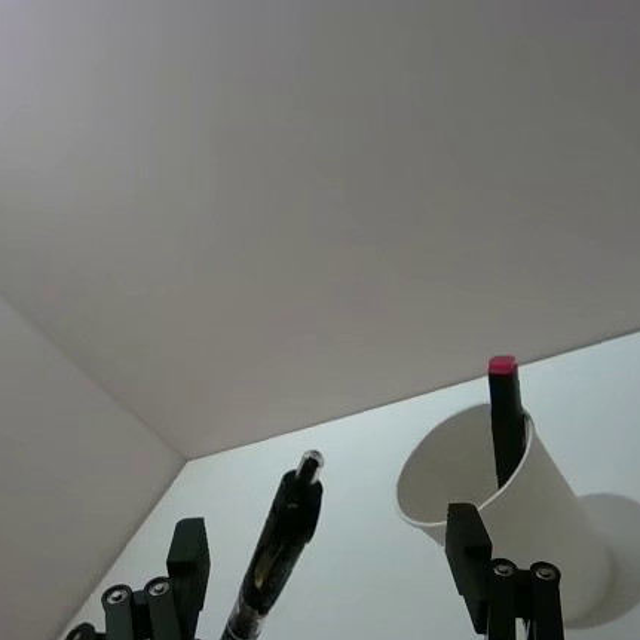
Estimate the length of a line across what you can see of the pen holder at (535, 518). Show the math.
True size: about 12.0 cm
Edge pixels: (421, 443), (608, 555)
Size in the image = sqrt((608 - 421)^2 + (555 - 443)^2) = 218 px
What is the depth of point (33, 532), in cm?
79.1
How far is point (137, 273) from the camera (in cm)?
69.2
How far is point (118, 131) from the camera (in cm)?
54.9
